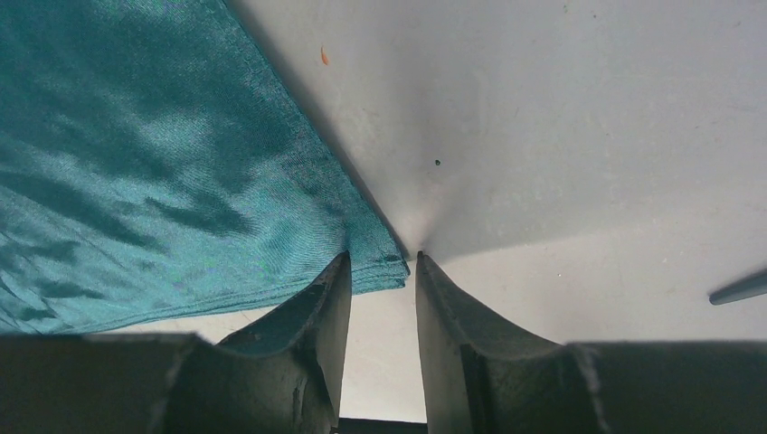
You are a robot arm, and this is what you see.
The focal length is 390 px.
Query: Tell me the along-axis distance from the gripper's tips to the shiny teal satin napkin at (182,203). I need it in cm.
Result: approx. 2.4 centimetres
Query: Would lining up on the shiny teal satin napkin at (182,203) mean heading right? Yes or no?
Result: no
